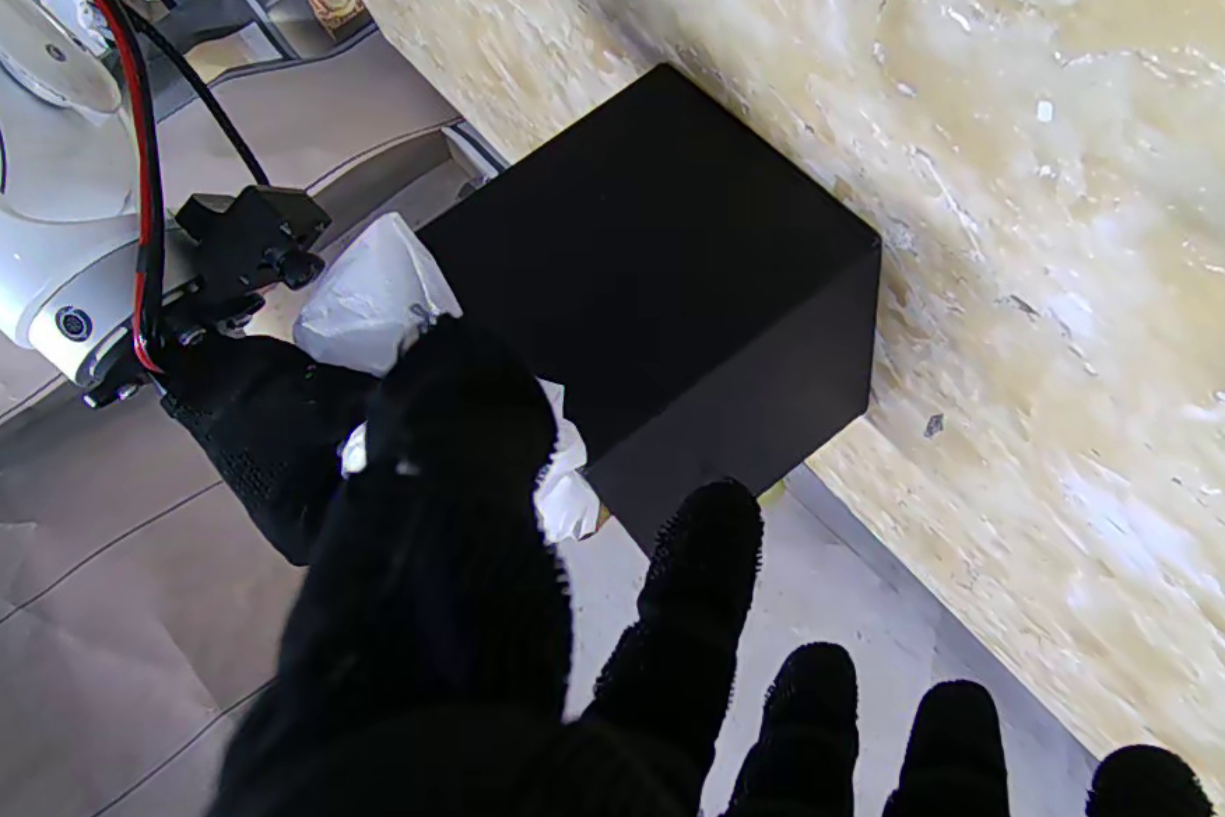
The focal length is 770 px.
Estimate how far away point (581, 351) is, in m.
0.295
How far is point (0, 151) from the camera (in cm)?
25.9
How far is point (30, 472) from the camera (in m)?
0.764
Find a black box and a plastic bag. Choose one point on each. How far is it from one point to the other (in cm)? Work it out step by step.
Black box: pixel (667, 269), depth ~ 30.5 cm
Plastic bag: pixel (382, 293), depth ~ 30.0 cm
Difference in the image plane ~ 11.2 cm
Depth difference = 30.5 - 30.0 = 0.5 cm
Straight-line distance = sqrt(difference in the image plane**2 + depth difference**2) = sqrt(11.2**2 + 0.5**2) = 11.2 cm
